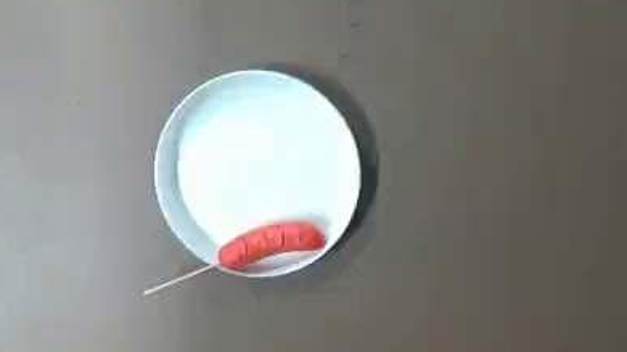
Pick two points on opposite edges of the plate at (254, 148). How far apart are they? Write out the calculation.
Actual span ≈ 18.6 cm
Opposite edges: (258, 71), (258, 277)
Apparent span = 277 - 71 = 206 px
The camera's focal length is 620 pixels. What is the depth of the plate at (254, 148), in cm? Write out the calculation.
Distance from the camera = focal length × actual span / apparent span = 620 × 18.6 / 206 = 56.0 cm
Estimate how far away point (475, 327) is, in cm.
59.2
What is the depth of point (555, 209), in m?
0.565
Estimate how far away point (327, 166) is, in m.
0.565
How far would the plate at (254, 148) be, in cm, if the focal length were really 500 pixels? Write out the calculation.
Distance from the camera = focal length × actual span / apparent span = 500 × 18.6 / 206 = 45.1 cm
